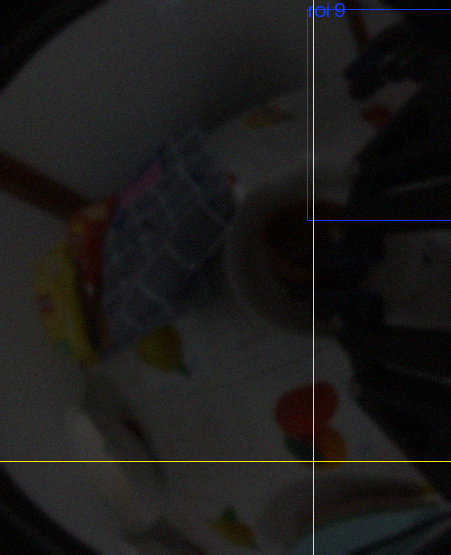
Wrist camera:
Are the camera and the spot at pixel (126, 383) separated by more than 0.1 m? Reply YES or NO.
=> YES.
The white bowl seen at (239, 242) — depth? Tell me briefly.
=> 0.141 m or so.
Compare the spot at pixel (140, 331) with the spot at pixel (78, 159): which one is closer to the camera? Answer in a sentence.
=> I'd say the spot at pixel (140, 331).
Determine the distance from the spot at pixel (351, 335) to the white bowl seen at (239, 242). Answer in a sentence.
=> The distance is about 0.096 m.
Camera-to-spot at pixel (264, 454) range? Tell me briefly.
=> Roughly 0.139 m from the viewpoint.
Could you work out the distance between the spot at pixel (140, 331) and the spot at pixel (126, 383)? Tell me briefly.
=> Close to 0.089 m.
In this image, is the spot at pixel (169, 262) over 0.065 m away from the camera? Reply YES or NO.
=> YES.
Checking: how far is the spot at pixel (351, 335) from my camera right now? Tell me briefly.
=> About 0.066 m from the camera.
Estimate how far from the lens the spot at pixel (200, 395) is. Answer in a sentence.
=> It's about 0.181 m away.
